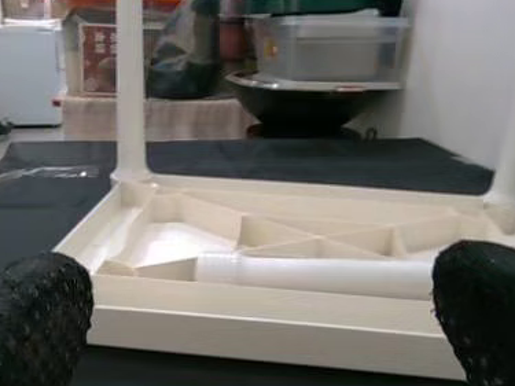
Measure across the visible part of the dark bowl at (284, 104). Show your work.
True span ≈ 24.2 cm
Edges: (238, 99), (358, 113)
Apparent span = √((358 − 238)² + (113 − 99)²) = 121 px
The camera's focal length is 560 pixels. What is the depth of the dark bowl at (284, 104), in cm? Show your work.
Distance from the camera = focal length × true span / apparent span = 560 × 24.2 / 121 = 112.0 cm
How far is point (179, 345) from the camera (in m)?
0.351
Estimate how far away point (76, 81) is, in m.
1.249
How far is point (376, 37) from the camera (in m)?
1.059
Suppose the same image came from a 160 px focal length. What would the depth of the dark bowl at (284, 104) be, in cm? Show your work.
Distance from the camera = focal length × true span / apparent span = 160 × 24.2 / 121 = 32.0 cm
